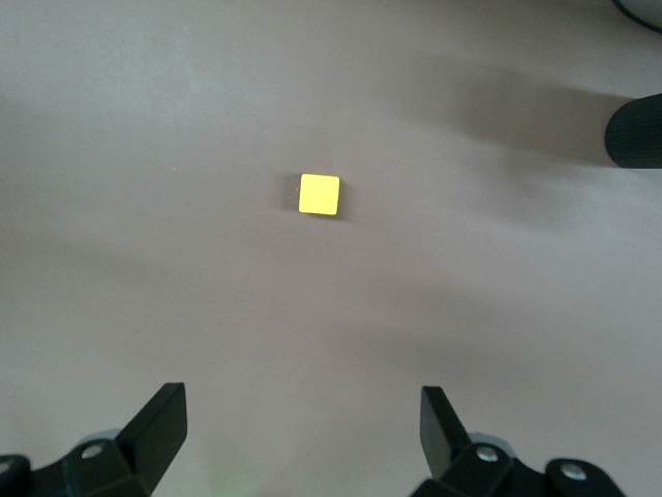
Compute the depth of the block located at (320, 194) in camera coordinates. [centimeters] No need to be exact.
around 52 cm
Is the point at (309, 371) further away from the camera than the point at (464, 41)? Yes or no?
yes
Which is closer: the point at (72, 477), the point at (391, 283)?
the point at (72, 477)
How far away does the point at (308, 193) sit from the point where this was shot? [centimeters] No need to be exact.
around 52 cm
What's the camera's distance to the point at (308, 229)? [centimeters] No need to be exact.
around 58 cm
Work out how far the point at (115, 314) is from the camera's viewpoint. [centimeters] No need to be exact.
around 60 cm
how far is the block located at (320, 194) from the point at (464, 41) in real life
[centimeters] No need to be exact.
around 28 cm
